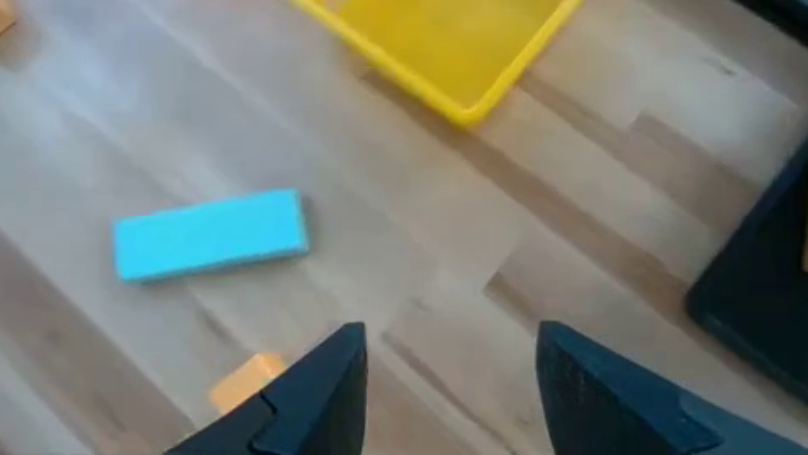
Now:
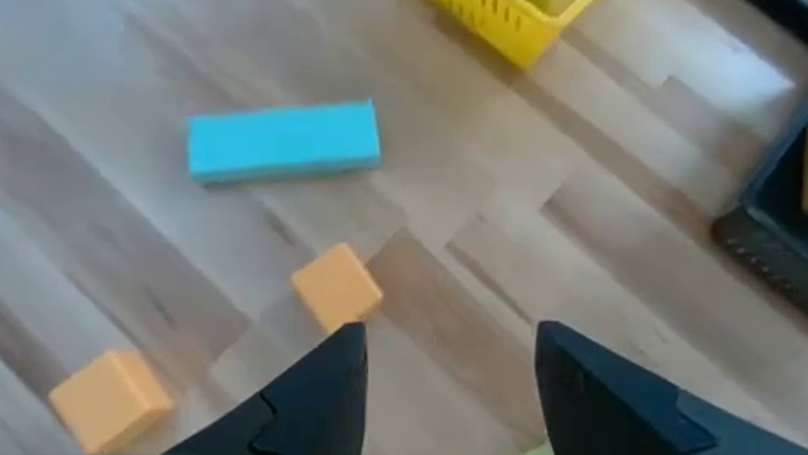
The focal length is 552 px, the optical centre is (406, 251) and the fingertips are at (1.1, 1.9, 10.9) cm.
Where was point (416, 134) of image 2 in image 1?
[351, 214]
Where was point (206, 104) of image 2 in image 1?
[139, 200]
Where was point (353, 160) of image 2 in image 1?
[280, 251]
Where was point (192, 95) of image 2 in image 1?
[126, 193]
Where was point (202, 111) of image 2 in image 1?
[133, 211]
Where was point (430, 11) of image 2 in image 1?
[365, 67]
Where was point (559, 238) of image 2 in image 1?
[505, 321]
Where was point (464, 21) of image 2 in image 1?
[400, 85]
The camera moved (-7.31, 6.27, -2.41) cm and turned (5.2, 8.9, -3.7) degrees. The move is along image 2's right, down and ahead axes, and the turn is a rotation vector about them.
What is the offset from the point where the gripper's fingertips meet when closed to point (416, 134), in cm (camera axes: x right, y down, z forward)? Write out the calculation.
Same point in image 1: (351, 214)
Lens distortion: small
Corrected for the turn = (351, 214) rotated by (-5.2, -8.9, 3.7) degrees = (264, 258)
Shift in x = 264 - 416 = -152 px
Pixels from centre = 264 - 406 = -142 px
Depth = (focal length * move right - pixels from centre * move ahead) / shift = (552 * (-7.31) - (-142) * (-2.41)) / (-152) = (-4035.12 - 342.22) / (-152) = -4377.34 / (-152) = 28.8 cm
Right of the camera = (x - centre x) * depth / focal length = (416 - 406) * 28.8 / 552 = 0.5 cm
Down from the camera = (y - centre y) * depth / focal length = (134 - 251) * 28.8 / 552 = -6.1 cm
Offset = (right, down, depth) - fingertips = (0.5, -6.1, 28.8) - (1.1, 1.9, 10.9) = (-0.6, -8.0, 17.9) cm
Would closing now pinch that exact spot? no
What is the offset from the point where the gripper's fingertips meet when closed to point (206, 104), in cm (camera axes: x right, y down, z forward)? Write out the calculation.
Same point in image 1: (139, 200)
Lens distortion: small
Corrected for the turn = (139, 200) rotated by (-5.2, -8.9, 3.7) degrees = (28, 226)
Shift in x = 28 - 206 = -178 px
Pixels from centre = 28 - 406 = -378 px
Depth = (focal length * move right - pixels from centre * move ahead) / shift = (552 * (-7.31) - (-378) * (-2.41)) / (-178) = (-4035.12 - 910.98) / (-178) = -4946.1 / (-178) = 27.8 cm
Right of the camera ~ -10.2 cm
Down from the camera ~ -7.5 cm
Offset = (right, down, depth) - fingertips = (-10.2, -7.5, 27.8) - (1.1, 1.9, 10.9) = (-11.3, -9.4, 16.9) cm
Would closing now pinch that exact spot? no
